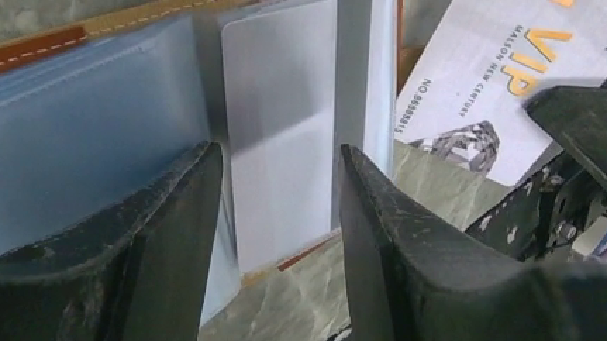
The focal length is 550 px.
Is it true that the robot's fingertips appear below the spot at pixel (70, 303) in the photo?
No.

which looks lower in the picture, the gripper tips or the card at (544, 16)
The gripper tips.

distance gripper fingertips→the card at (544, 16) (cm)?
Around 8.4 centimeters.

